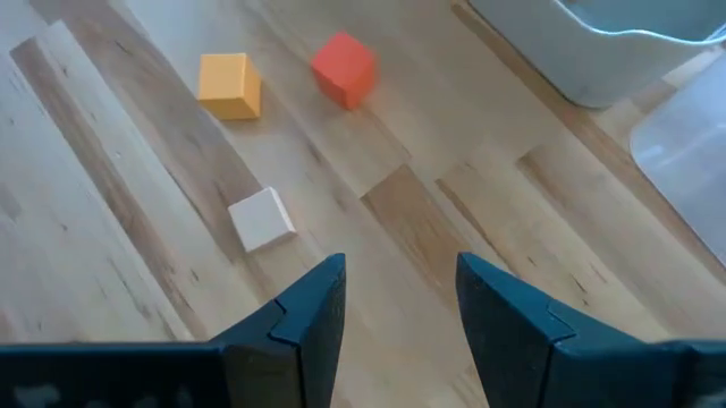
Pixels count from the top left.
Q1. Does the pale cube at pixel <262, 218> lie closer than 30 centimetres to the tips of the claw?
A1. yes

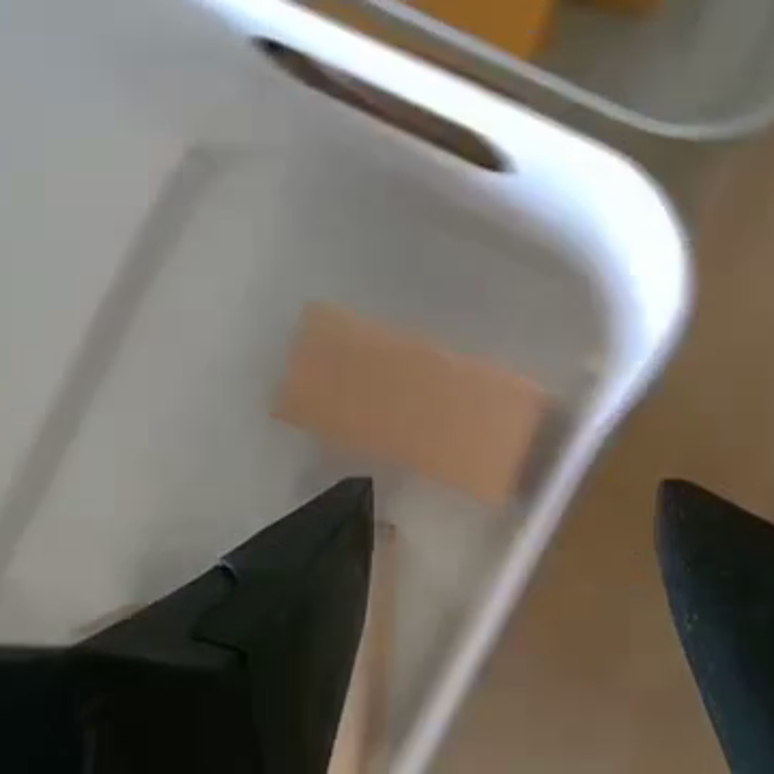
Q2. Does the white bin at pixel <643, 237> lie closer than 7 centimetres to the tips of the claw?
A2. yes

